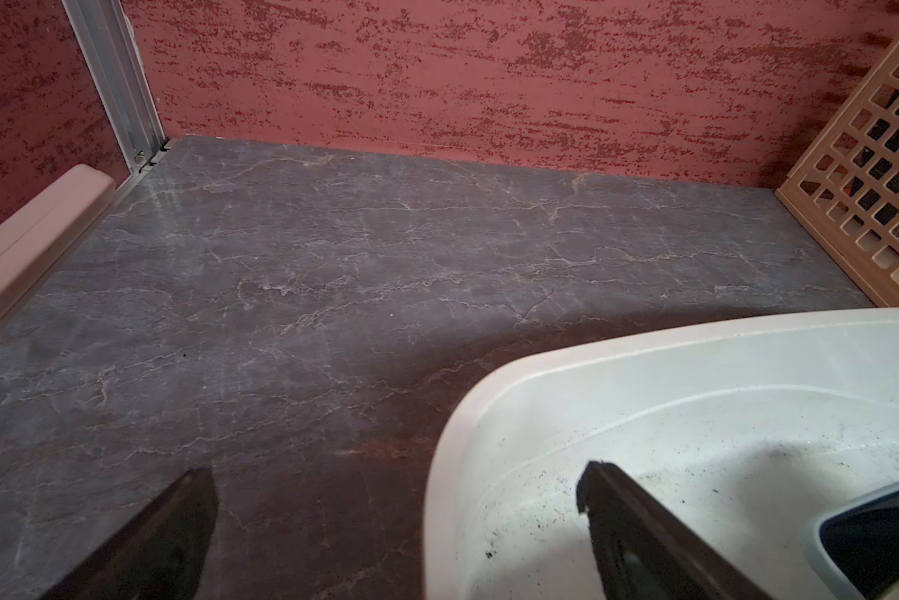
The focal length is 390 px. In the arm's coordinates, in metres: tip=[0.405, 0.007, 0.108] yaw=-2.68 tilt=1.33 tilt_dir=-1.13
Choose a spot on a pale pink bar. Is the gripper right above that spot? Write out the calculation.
Pale pink bar: pixel (4, 257)
Going straight down, the gripper lands at: (380, 585)
Error right in the image: about -0.251 m
Error up in the image: about 0.153 m
Image right, in the arm's axes = (cos(yaw), sin(yaw)) = (cos(-2.68), sin(-2.68)) = (-0.895, -0.445)
Image up, in the arm's axes = (-sin(yaw), cos(yaw)) = (0.445, -0.895)
Move = error right * image right + error up * image up = -0.251 * (-0.895, -0.445) + 0.153 * (0.445, -0.895) = (0.293, -0.025) m
Target = tip + move = (0.405, 0.007) + (0.293, -0.025) = (0.698, -0.018) m
Distance to move = sqrt(0.293^2 + (-0.025)^2) = 0.294 m
Lined up (within 0.02 m)? 0.294 >= 0.02, so no
